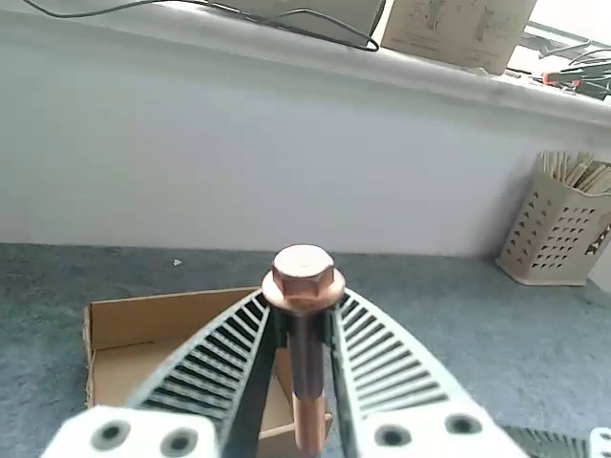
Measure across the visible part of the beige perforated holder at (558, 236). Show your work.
True size ≈ 15.4 cm
Edges: (536, 285), (580, 192)
Size in the image = sqrt((580 - 536)^2 + (285 - 192)^2) = 103 px
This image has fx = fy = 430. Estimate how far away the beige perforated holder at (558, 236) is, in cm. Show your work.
Depth = focal length * true size / size in the image = 430 * 15.4 / 103 = 64.3 cm
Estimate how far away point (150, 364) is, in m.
0.369
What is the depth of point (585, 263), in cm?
66.3
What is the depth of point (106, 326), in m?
0.358
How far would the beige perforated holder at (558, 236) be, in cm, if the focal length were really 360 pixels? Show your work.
Depth = focal length * true size / size in the image = 360 * 15.4 / 103 = 53.8 cm
